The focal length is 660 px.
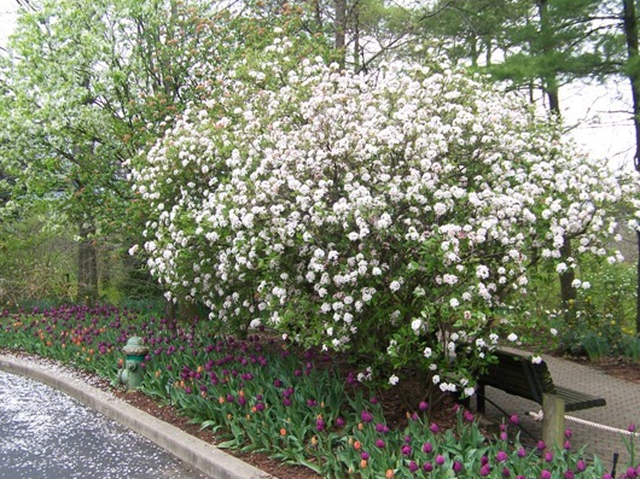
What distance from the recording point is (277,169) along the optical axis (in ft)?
17.8

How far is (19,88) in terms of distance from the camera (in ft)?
32.4

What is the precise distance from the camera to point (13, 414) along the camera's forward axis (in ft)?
23.3

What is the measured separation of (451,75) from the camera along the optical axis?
19.8 feet

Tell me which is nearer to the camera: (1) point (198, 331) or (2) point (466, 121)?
(2) point (466, 121)

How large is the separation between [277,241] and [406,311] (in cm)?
115

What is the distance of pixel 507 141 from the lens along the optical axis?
535 centimetres

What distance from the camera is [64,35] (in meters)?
9.80

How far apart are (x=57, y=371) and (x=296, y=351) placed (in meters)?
3.49

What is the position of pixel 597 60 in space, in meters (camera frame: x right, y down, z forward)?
(3.71, -2.39, 8.71)

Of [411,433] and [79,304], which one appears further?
[79,304]

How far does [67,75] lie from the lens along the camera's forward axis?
389 inches

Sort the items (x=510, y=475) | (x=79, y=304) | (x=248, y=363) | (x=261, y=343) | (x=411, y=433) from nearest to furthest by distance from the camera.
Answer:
(x=510, y=475)
(x=411, y=433)
(x=248, y=363)
(x=261, y=343)
(x=79, y=304)

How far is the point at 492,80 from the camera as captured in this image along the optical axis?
29.9 feet

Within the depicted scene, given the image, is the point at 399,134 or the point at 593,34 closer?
the point at 399,134

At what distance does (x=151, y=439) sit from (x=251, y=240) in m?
2.16

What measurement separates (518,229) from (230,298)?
292cm

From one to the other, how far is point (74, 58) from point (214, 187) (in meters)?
4.35

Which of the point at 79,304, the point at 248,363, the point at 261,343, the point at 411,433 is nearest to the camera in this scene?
the point at 411,433

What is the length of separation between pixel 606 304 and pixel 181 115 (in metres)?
7.14

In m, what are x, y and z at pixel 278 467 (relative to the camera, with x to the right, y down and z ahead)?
(-0.30, 1.66, 4.86)

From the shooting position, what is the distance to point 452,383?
16.4 ft

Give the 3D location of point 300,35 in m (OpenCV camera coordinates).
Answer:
(-0.31, -3.23, 10.44)
